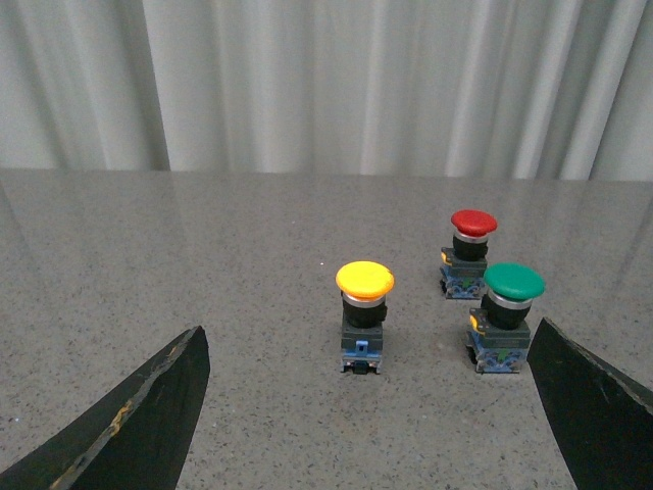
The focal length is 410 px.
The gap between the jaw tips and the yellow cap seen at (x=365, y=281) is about 7 inches.
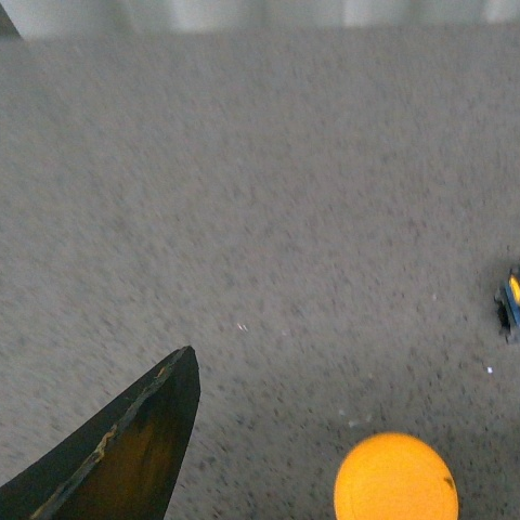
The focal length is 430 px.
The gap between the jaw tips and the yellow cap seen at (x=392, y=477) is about 2 inches.
